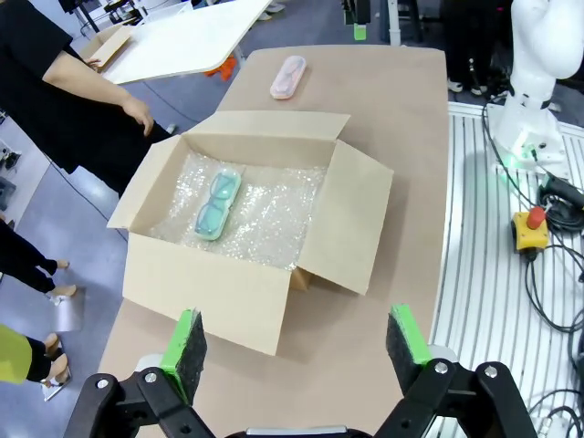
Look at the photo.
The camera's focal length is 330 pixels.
The straight-line distance between the box at (219,309) and point (161,63) is 3.6 ft.
The straight-line distance between point (13,324) and point (341,23) is 12.1 ft.
The straight-line distance between point (328,375) and point (494,85) is 6.7 ft.
The straight-line distance between point (98,255) and point (166,227) is 5.4 ft.
Of the box at (219,309) and point (341,23), the more remote from the camera is point (341,23).
Looking through the camera, point (98,255) is about 6.4 ft away.
The image puts point (494,85) at a depth of 5.5 ft.
